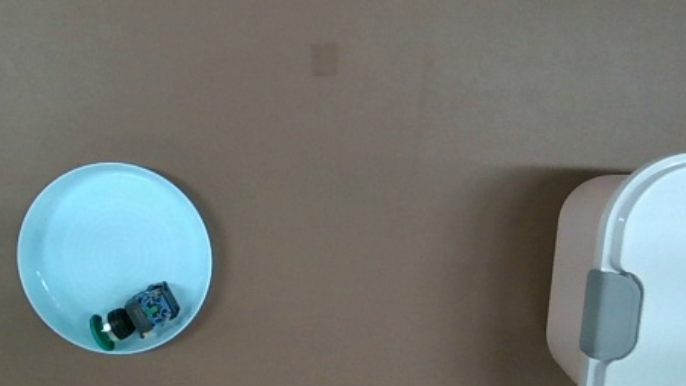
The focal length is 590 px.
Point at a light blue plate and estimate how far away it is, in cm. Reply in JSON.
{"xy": [110, 231], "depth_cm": 56.7}
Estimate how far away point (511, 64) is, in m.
0.549
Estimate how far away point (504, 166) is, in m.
0.562
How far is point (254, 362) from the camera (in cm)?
58.9
